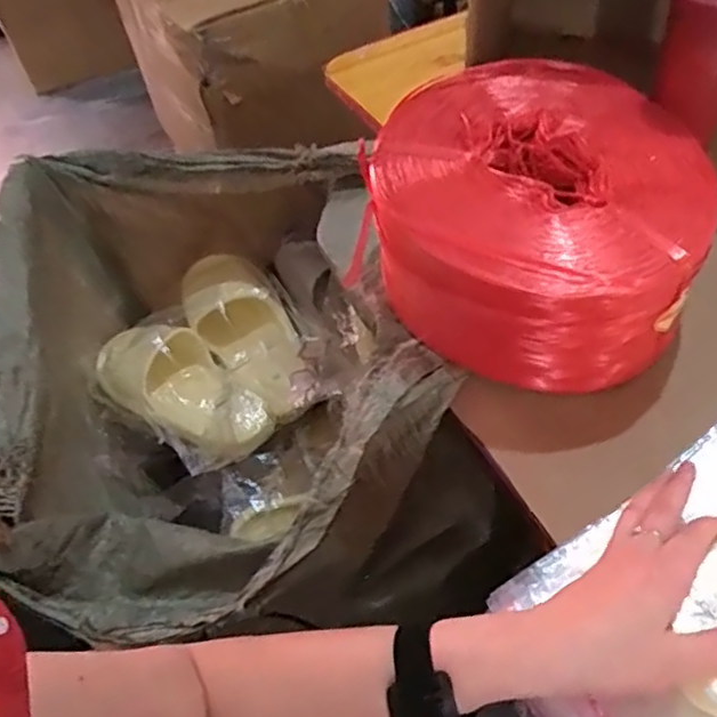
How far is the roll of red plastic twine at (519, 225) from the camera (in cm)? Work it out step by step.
Endpoints: (365, 212), (716, 212)
Real span ≈ 31.0 cm
Apparent span = 716 − 365 = 351 px
Focal length ≈ 700 px
Distance from the camera = focal length × real span ÷ apparent span = 700 × 31.0 ÷ 351 = 61.8 cm
